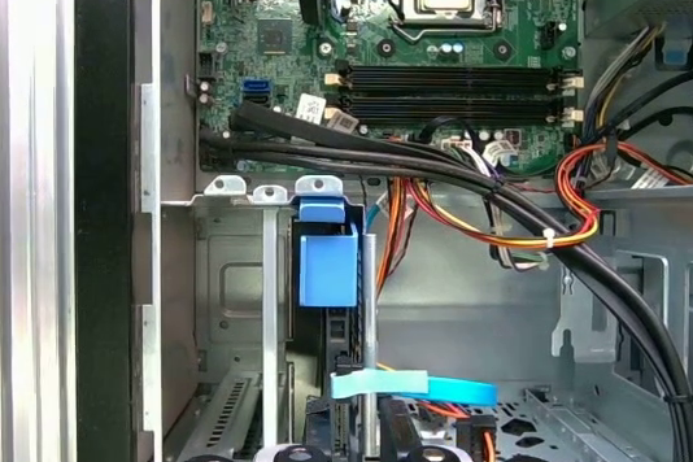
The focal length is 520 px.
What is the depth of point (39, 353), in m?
0.344
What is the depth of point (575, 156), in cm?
30.5
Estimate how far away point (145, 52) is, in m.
0.175
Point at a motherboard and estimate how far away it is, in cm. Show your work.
Position in the image: (369, 17)
Edges: (200, 28), (578, 37)
Size in the image = √((578 − 200)² + (37 − 28)²) = 378 px
Real size ≈ 24.4 cm
Distance from the camera = focal length × real size ÷ size in the image = 520 × 24.4 ÷ 378 = 33.6 cm
